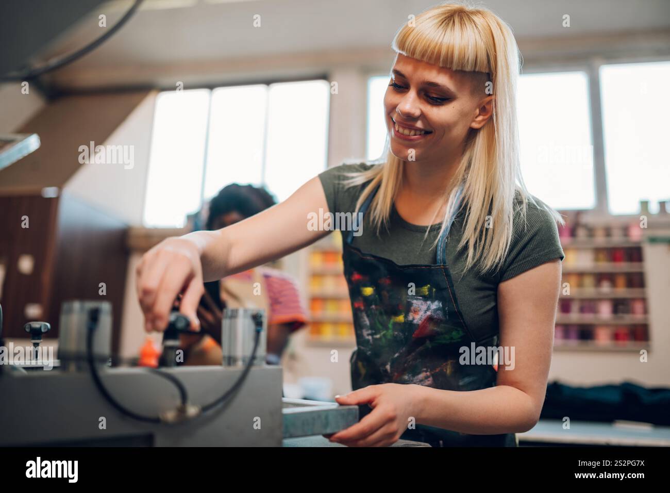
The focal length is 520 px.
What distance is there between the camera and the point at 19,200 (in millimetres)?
3965

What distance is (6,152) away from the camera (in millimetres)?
737

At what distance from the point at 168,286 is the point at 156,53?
4677 millimetres

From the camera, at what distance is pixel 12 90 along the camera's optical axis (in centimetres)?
459

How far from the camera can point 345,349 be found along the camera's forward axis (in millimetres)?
3871

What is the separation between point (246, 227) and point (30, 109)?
16.4 feet

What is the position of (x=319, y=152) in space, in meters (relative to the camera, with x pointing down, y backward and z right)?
(-0.80, -4.47, -0.13)

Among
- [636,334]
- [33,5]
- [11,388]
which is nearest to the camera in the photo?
[11,388]

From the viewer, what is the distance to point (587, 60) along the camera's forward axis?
4.17 m

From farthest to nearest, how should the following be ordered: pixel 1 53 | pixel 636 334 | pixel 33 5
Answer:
pixel 636 334 > pixel 33 5 > pixel 1 53

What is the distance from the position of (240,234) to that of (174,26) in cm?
399

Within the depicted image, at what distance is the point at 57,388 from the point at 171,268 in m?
0.15

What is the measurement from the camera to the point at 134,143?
4688mm

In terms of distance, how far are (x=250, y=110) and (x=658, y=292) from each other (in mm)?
3555

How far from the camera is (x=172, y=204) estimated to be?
472cm

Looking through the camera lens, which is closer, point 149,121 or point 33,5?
point 33,5

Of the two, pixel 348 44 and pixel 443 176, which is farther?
pixel 348 44

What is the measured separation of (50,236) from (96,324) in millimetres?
3878

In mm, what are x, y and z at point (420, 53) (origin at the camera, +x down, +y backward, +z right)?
(-292, -793, 129)

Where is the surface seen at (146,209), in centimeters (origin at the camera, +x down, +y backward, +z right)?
(-34, -479, -172)

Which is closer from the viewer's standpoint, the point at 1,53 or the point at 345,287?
the point at 1,53

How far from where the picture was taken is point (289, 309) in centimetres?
204

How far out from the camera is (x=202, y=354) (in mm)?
1642
